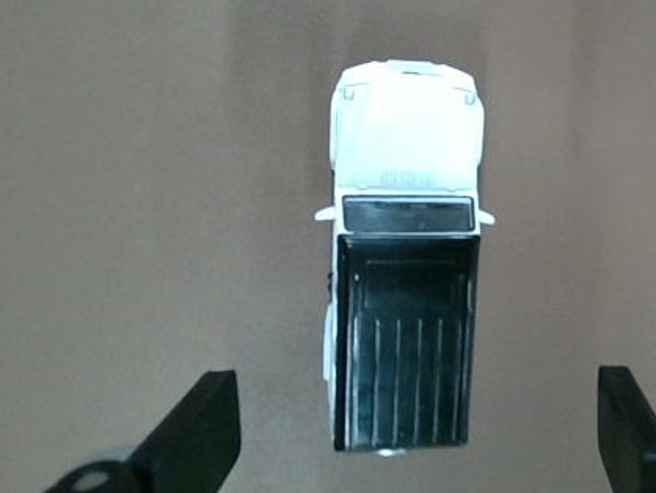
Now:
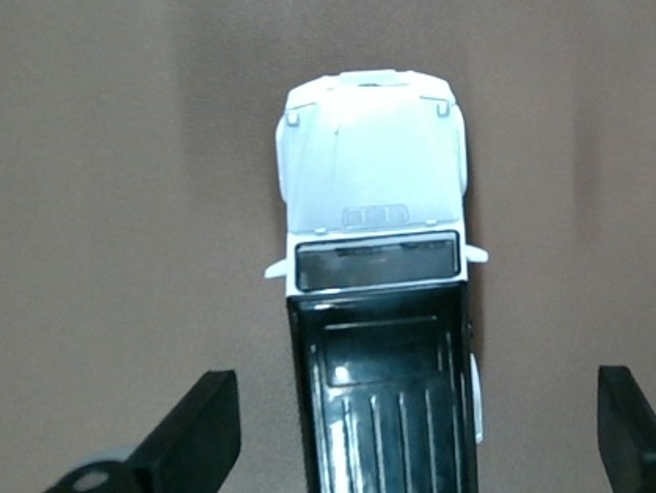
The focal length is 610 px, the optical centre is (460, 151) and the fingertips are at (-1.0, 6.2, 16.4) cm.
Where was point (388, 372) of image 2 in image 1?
[412, 301]
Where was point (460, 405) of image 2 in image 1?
[464, 333]
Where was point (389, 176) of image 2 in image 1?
[422, 148]
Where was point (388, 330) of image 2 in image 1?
[415, 268]
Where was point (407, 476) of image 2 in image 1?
[416, 387]
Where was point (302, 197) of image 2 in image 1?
[349, 158]
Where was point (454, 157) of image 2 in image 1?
[474, 138]
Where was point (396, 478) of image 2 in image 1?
[407, 387]
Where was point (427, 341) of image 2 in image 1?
[444, 279]
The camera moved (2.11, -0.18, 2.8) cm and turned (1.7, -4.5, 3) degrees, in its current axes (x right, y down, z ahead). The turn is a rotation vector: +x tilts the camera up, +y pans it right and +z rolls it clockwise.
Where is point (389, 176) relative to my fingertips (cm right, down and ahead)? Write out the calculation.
Same point in image 1: (422, 148)
Lens distortion: small
With the camera's turn undone = (422, 148) rotated by (-1.7, 4.5, -3) degrees = (470, 167)
Shift in x = 470 - 389 = 81 px
Pixels from centre = 470 - 460 = 10 px
Depth = (focal length · move right - pixels from centre · move ahead) / shift = (610 · 2.11 - 10 · 2.8) / 81 = (1287.1 - 28) / 81 = 1259.1 / 81 = 15.5 cm
Right of the camera = (x - centre x) · depth / focal length = (389 - 460) · 15.5 / 610 = -1.8 cm
Down from the camera = (y - centre y) · depth / focal length = (176 - 151) · 15.5 / 610 = 0.6 cm
From the fingertips = (right, down, depth) - fingertips = (-1.8, 0.6, 15.5) - (-1.0, 6.2, 16.4) = (-0.8, -5.6, -0.9) cm
If I closed now, would that point be between the fingertips? no
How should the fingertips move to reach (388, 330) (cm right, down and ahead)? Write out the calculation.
Same point in image 1: (415, 268)
Lens distortion: small
With the camera's turn undone = (415, 268) rotated by (-1.7, 4.5, -3) degrees = (470, 288)
Shift in x = 470 - 388 = 82 px
Pixels from centre = 470 - 460 = 10 px
Depth = (focal length · move right - pixels from centre · move ahead) / shift = (610 · 2.11 - 10 · 2.8) / 82 = (1287.1 - 28) / 82 = 1259.1 / 82 = 15.4 cm
Right of the camera = (x - centre x) · depth / focal length = (388 - 460) · 15.4 / 610 = -1.8 cm
Down from the camera = (y - centre y) · depth / focal length = (330 - 151) · 15.4 / 610 = 4.5 cm
From the fingertips = (right, down, depth) - fingertips = (-1.8, 4.5, 15.4) - (-1.0, 6.2, 16.4) = (-0.8, -1.7, -1.0) cm
If I closed now, would that point be between the fingertips? maybe
